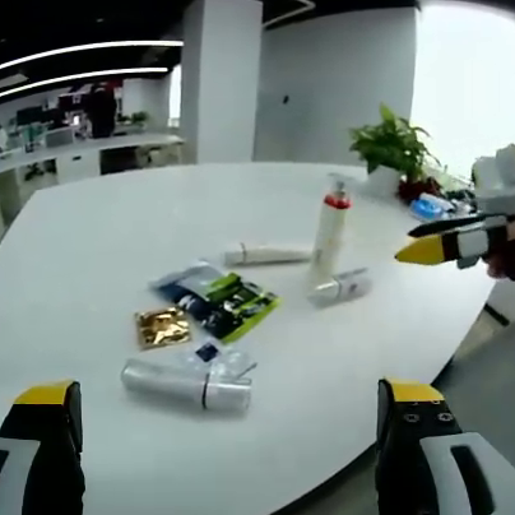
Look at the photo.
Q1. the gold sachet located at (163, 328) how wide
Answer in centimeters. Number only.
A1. 6

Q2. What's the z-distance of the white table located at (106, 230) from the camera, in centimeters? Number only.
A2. 55

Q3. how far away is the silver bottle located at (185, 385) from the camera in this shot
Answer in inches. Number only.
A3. 9

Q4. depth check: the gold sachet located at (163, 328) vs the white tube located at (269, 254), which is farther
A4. white tube

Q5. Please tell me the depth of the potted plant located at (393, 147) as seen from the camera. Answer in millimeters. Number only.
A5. 801

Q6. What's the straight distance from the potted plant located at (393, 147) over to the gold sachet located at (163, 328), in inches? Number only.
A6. 40

